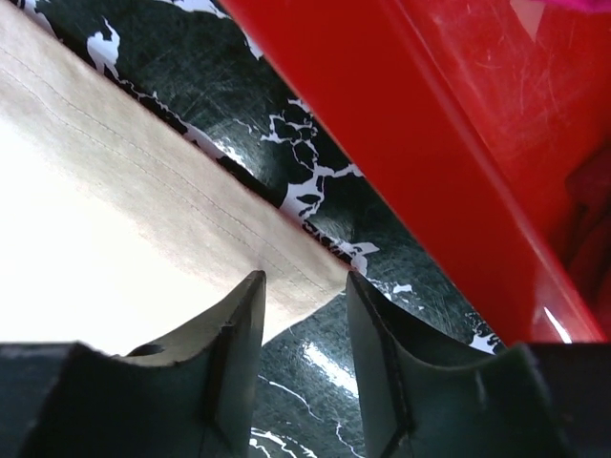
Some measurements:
Of the surface at column 337, row 158 and the surface at column 450, row 323, the one nearer the lens is the surface at column 337, row 158.
Of the surface at column 559, row 240 and the surface at column 514, row 13, the one nearer the lens is the surface at column 514, row 13.
Between the surface at column 450, row 323 and the surface at column 244, row 122, the distance is 123 millimeters.
Looking through the camera, the surface at column 539, row 93 is about 109 millimeters away.
A straight line from the surface at column 539, row 93 to the surface at column 514, row 13 would be 24 millimeters long.
The surface at column 337, row 158 lies at a distance from the surface at column 559, row 240 of about 84 millimeters.
